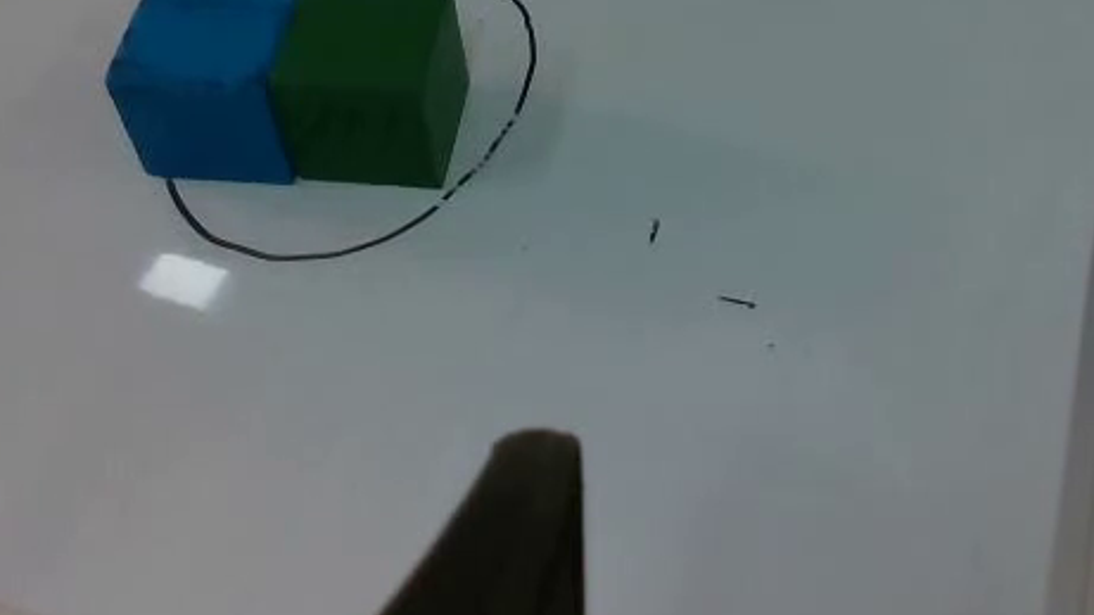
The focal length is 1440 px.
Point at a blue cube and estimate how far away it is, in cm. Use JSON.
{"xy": [195, 58], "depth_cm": 44.2}
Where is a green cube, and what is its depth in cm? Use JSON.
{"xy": [369, 77], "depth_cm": 43.5}
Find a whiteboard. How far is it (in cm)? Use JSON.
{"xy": [848, 74], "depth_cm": 49.9}
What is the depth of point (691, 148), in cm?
47.9
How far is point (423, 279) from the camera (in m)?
0.446
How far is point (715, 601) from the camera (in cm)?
37.6
